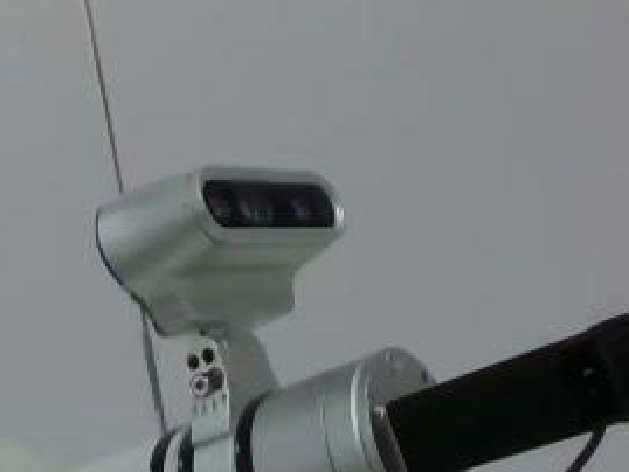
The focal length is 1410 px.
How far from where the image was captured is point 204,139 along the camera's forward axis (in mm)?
838

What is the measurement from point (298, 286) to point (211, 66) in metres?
0.141

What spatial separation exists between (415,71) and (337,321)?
160 millimetres

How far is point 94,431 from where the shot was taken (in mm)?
810

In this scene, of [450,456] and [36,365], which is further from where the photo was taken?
[36,365]

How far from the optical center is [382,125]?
2.837 feet

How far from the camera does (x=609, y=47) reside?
903 millimetres

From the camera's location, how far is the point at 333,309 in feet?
2.787

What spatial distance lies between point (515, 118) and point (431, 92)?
5.6 centimetres

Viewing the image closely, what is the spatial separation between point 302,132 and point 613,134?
0.648 feet

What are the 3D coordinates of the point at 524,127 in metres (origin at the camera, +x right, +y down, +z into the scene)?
(0.129, -0.067, 0.887)

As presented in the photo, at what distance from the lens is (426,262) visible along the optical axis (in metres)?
0.866

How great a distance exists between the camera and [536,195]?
88.5cm

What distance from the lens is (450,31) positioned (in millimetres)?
879

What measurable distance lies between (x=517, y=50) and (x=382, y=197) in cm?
12.6

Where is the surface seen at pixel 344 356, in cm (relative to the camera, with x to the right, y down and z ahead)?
(1.8, 7.3, 85.3)

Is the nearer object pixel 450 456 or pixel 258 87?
pixel 450 456

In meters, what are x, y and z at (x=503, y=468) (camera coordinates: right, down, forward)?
(0.115, 0.142, 0.872)

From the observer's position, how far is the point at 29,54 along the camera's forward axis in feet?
2.679

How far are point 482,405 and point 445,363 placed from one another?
432 millimetres

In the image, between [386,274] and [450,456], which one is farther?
[386,274]
